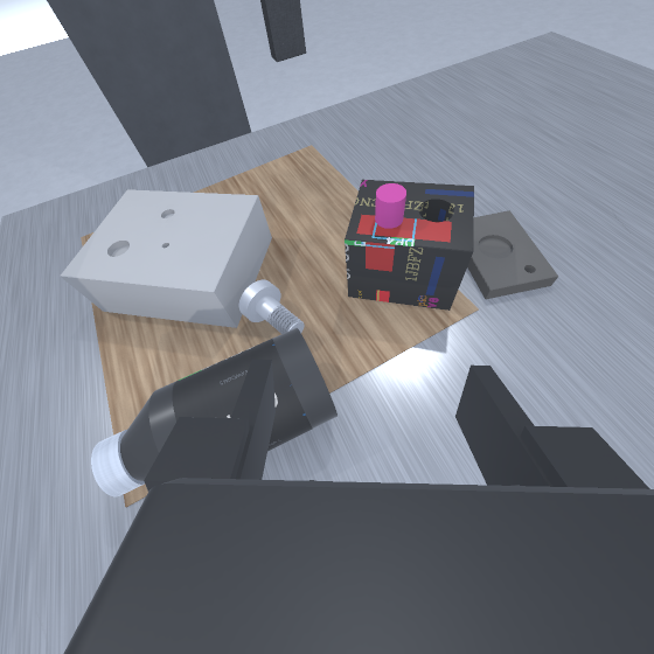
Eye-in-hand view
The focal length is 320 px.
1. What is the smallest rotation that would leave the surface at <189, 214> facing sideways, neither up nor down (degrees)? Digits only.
90
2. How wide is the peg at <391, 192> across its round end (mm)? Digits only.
17
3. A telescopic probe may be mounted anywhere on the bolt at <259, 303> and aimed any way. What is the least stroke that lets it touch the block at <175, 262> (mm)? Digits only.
6
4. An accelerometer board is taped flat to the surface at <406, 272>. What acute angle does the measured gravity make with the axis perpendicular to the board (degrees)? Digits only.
90
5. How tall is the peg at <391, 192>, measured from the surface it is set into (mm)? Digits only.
19
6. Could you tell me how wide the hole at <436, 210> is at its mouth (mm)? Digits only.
22
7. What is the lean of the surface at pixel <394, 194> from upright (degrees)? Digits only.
90
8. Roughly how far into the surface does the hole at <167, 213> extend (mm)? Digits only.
4
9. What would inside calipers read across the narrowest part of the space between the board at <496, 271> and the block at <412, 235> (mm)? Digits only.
4
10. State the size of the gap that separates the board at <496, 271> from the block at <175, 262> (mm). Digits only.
152
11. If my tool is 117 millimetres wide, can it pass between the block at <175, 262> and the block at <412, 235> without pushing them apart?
No.
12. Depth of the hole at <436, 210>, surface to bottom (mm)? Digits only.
16
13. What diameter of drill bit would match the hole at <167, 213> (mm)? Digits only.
11
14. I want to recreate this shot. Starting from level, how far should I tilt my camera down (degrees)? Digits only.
58
